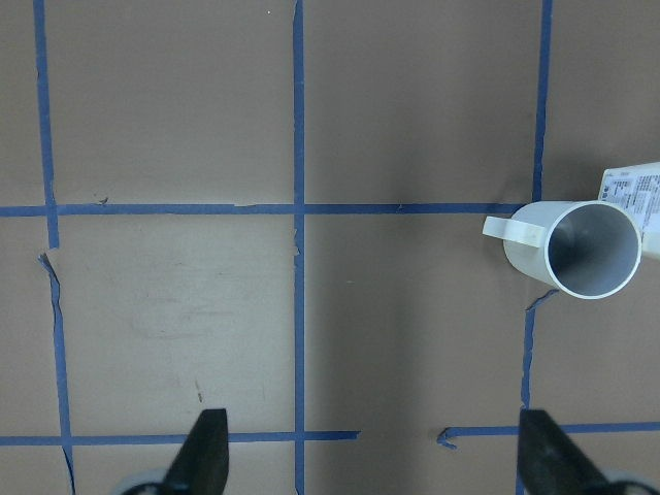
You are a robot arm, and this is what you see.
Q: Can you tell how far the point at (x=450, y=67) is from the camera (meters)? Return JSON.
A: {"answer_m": 0.463}
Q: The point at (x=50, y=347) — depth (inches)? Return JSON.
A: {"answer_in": 18.8}
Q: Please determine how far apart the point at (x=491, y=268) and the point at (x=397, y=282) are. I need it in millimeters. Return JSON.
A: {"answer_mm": 98}
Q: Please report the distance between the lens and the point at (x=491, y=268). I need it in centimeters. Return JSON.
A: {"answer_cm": 49.0}
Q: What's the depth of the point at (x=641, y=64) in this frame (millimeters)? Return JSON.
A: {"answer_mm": 472}
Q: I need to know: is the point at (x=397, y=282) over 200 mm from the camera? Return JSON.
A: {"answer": true}
